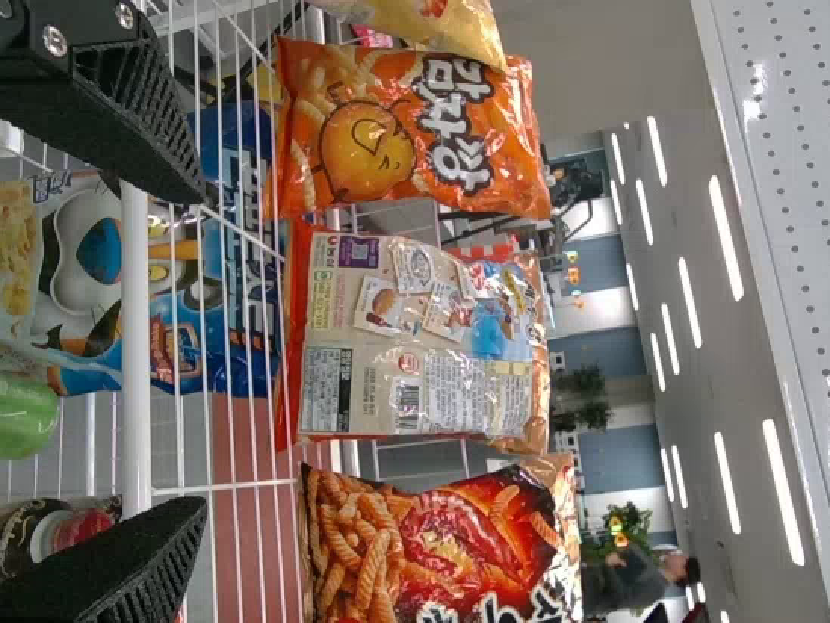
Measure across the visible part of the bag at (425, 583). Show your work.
Real span: about 19.9 cm
Endpoints: (304, 589), (579, 576)
Span in the image = sqrt((579 - 304)^2 + (589 - 576)^2) = 275 px
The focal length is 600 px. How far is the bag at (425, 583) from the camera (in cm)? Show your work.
Distance = focal length * real span / span in the image = 600 * 19.9 / 275 = 43.4 cm
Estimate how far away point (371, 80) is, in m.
0.477
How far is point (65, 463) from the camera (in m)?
0.564
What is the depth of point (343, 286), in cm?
42.6
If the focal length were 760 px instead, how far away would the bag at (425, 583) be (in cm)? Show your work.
Distance = focal length * real span / span in the image = 760 * 19.9 / 275 = 55.0 cm
